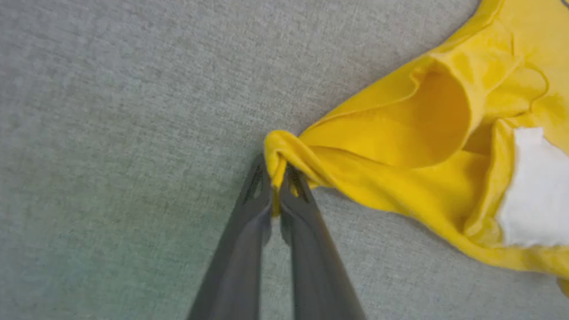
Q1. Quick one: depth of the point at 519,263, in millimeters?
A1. 159 mm or so.

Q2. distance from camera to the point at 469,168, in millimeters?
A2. 136 mm.

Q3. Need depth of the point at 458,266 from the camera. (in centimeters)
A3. Roughly 16 cm.

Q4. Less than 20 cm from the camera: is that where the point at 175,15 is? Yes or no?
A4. Yes.

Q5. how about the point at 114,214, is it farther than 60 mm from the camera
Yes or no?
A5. Yes.

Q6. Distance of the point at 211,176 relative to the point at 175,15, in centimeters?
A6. Looks like 6 cm.

